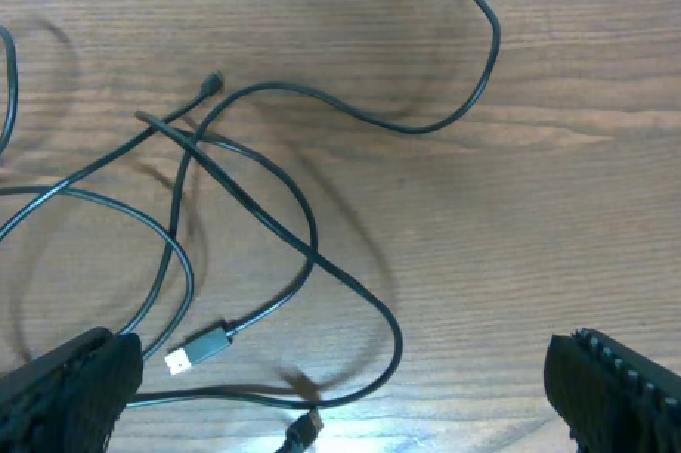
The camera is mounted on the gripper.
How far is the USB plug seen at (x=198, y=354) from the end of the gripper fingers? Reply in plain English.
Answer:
Right now, the USB plug seen at (x=198, y=354) is 9.0 inches from the gripper tips.
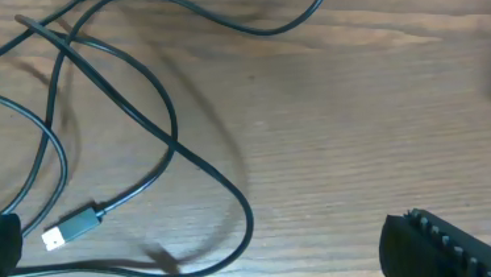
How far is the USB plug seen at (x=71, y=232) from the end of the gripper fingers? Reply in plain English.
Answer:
Right now, the USB plug seen at (x=71, y=232) is 9.0 inches from the gripper tips.
